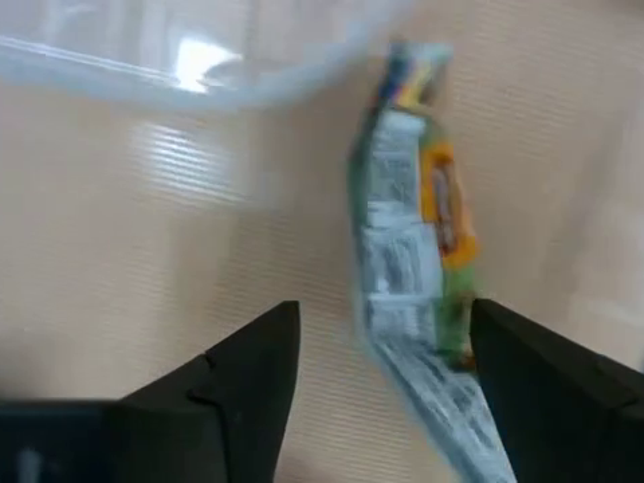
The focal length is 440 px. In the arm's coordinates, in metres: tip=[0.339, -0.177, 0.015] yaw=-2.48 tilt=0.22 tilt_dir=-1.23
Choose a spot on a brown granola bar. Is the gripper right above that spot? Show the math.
Brown granola bar: at (412, 269)
Going straight down, the gripper lands at: (389, 321)
Offset right in the image: about 0.005 m
Offset up in the image: about 0.014 m
Image right, in the arm's axes = (cos(yaw), sin(yaw)) = (cos(-2.48), sin(-2.48)) = (-0.789, -0.614)
Image up, in the arm's axes = (-sin(yaw), cos(yaw)) = (0.614, -0.789)
Move = offset right * image right + offset up * image up = 0.005 * (-0.789, -0.614) + 0.014 * (0.614, -0.789) = (0.005, -0.014) m
Target = tip + move = (0.339, -0.177) + (0.005, -0.014) = (0.344, -0.191) m
Length of the move = sqrt(0.005^2 + (-0.014)^2) = 0.015 m
Lined up (within 0.02 m)? 0.015 < 0.02, so yes
